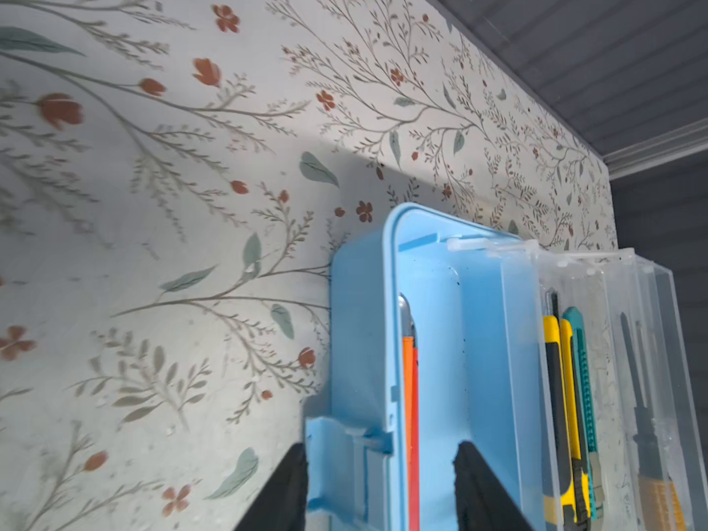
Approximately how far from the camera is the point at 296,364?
0.685 ft

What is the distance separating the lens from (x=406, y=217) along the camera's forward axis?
18.1 cm

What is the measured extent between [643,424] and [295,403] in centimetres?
24.9

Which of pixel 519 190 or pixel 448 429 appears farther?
pixel 519 190

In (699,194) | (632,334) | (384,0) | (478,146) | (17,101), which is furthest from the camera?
(699,194)

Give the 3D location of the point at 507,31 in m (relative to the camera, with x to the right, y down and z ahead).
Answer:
(0.203, -0.287, 0.429)

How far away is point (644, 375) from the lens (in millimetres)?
236

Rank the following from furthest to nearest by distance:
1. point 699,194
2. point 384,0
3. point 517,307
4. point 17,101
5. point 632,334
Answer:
1. point 699,194
2. point 384,0
3. point 632,334
4. point 517,307
5. point 17,101

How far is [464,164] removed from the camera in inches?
13.58

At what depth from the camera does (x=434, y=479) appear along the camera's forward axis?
0.834ft

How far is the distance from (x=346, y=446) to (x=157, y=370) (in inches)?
3.96

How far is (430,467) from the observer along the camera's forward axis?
0.830 ft

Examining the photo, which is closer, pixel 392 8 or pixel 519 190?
pixel 392 8

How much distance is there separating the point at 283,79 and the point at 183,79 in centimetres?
6.4

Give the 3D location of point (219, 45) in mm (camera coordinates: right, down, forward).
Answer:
(-81, -125, 213)

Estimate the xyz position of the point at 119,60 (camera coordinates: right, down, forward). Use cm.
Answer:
(-11.8, -9.7, 18.1)

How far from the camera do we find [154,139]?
0.185 m

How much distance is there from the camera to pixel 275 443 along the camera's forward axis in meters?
0.194

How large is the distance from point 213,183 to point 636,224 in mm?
797

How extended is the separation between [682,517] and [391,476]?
231 millimetres

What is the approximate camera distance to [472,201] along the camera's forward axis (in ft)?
1.129

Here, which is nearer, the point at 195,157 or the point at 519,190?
the point at 195,157

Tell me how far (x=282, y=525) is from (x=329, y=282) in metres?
0.165
